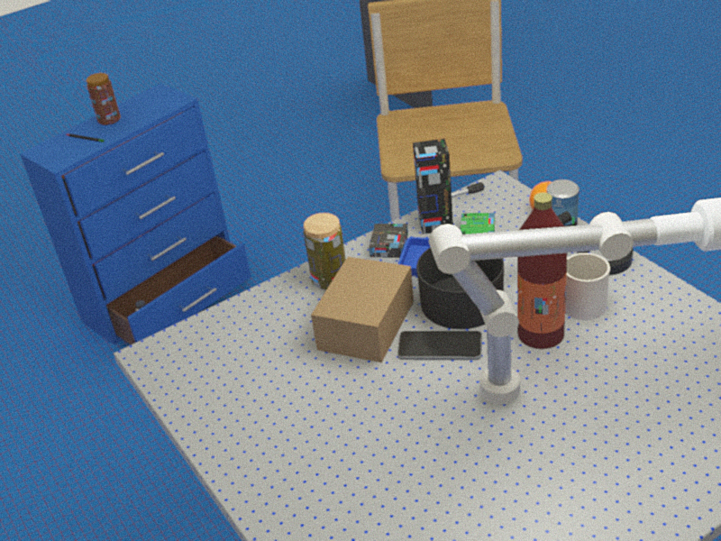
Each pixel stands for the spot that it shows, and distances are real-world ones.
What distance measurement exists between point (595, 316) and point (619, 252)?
0.327 meters

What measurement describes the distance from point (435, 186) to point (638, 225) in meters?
0.591

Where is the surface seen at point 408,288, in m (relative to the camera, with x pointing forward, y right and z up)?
(1.900, 0.095, -0.035)

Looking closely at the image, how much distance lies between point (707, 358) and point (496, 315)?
0.443m

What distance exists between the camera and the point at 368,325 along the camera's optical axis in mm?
1767

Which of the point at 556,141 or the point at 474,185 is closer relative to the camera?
the point at 474,185

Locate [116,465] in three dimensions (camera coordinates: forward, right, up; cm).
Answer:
(276.2, -69.8, -55.9)

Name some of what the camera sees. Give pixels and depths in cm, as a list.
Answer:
- mug [587, 293]: 181.0 cm
- phone [440, 345]: 182.4 cm

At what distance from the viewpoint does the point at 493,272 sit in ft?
6.360

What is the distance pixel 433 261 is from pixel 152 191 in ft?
4.537

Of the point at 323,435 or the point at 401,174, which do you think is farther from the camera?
the point at 401,174

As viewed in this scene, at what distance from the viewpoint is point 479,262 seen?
6.414ft

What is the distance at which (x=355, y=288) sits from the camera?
1853mm

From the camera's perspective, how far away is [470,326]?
186.3 cm

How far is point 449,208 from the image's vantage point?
2090 mm

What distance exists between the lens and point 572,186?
6.557 ft

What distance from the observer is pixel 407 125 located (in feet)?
10.519

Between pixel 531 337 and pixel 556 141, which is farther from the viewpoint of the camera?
pixel 556 141
